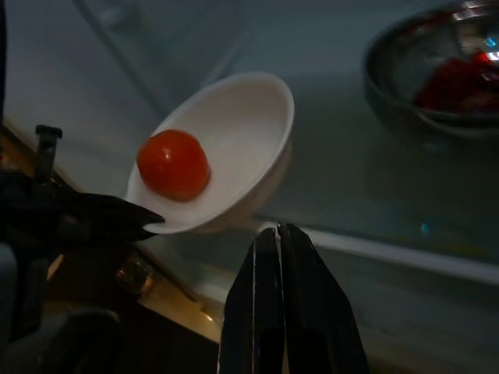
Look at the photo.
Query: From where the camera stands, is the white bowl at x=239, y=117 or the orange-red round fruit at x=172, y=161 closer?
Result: The orange-red round fruit
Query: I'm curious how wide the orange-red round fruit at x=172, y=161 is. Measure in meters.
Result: Roughly 0.053 m
